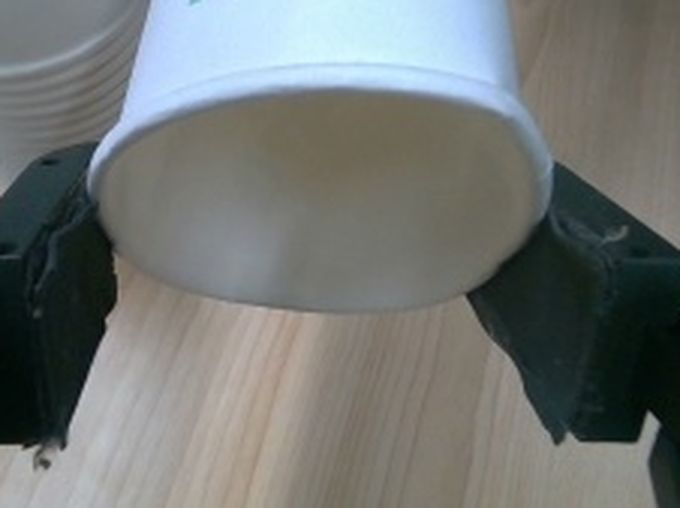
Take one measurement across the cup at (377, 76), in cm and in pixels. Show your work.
True size ≈ 4.7 cm
Edges: (133, 76), (516, 76)
Apparent size = 516 - 133 = 383 px
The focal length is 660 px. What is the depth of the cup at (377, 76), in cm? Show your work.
Depth = focal length × true size / apparent size = 660 × 4.7 / 383 = 8.1 cm
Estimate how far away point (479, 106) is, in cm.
7.3
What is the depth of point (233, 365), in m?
0.228
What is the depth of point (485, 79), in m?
0.074
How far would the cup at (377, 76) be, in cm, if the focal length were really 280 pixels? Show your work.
Depth = focal length × true size / apparent size = 280 × 4.7 / 383 = 3.4 cm
